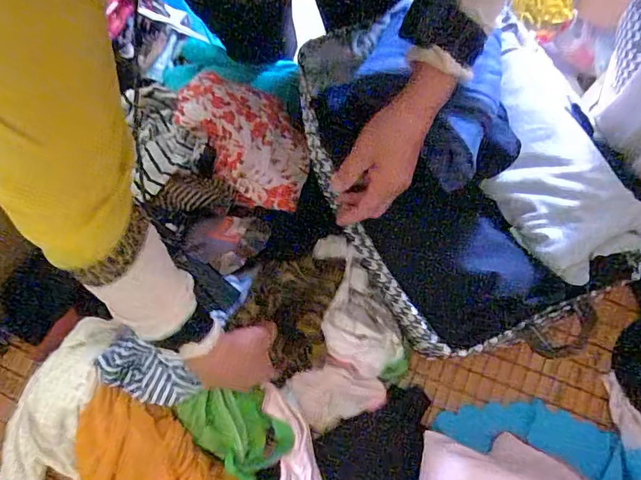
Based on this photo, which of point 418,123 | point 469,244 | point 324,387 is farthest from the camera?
point 324,387

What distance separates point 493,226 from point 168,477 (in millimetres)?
505

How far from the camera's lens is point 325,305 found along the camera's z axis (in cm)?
57.8

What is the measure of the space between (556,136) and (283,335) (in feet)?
1.327

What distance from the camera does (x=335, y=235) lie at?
2.079 feet

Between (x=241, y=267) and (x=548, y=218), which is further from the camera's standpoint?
(x=241, y=267)

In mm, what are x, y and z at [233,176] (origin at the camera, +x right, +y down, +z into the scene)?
(-121, -88, 626)

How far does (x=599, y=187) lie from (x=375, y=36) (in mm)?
327

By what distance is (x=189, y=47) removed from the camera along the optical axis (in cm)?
83.1

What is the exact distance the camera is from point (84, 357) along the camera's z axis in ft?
1.956

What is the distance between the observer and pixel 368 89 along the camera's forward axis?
0.578 meters

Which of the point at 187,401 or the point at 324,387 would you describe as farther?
the point at 324,387

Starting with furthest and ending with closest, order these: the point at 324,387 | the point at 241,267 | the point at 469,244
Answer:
the point at 324,387
the point at 241,267
the point at 469,244

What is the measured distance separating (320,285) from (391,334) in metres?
0.139

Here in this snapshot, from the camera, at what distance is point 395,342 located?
627 mm

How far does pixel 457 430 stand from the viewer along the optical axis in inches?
26.44

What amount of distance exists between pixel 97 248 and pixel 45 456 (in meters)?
0.456

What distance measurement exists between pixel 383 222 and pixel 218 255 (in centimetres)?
22.2

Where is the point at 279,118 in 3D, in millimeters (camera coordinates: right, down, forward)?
(-61, -181, 669)

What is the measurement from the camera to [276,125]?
661 mm

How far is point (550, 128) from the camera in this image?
1.736 feet

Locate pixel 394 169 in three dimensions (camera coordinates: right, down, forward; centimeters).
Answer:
(8.0, -7.6, 48.6)

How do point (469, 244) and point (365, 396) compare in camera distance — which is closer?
point (469, 244)
